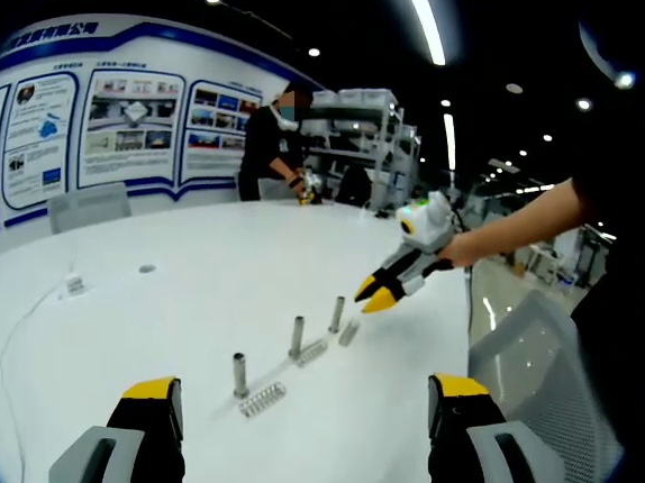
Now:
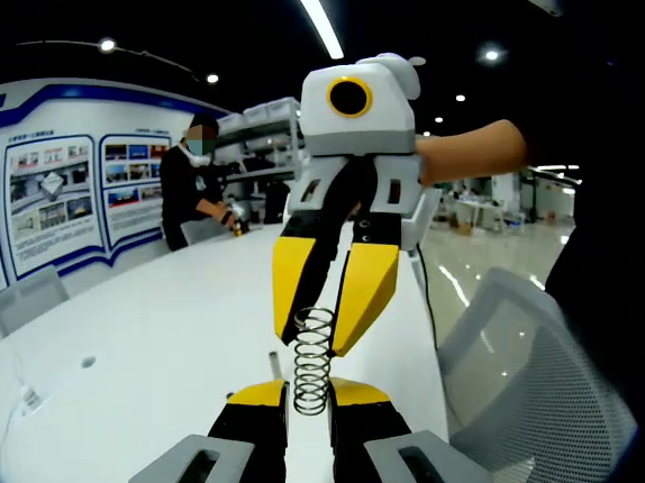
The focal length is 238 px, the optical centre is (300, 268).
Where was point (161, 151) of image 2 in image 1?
[250, 107]
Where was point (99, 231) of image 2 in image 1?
[172, 166]
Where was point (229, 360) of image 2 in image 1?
[291, 300]
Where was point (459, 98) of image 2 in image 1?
[546, 137]
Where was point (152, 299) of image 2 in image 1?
[221, 234]
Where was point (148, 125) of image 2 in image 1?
[242, 80]
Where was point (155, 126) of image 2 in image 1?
[249, 83]
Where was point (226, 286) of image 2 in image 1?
[295, 243]
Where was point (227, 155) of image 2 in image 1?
[314, 128]
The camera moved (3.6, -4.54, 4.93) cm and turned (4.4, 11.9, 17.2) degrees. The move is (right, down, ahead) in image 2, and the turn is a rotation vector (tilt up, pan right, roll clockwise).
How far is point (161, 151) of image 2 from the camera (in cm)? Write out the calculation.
Same point in image 1: (250, 107)
Lens distortion: too large to triangulate
Estimated depth ≈ 208.9 cm
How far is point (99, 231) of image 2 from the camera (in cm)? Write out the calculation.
Same point in image 1: (172, 166)
Lens distortion: too large to triangulate
Estimated depth ≈ 154.8 cm
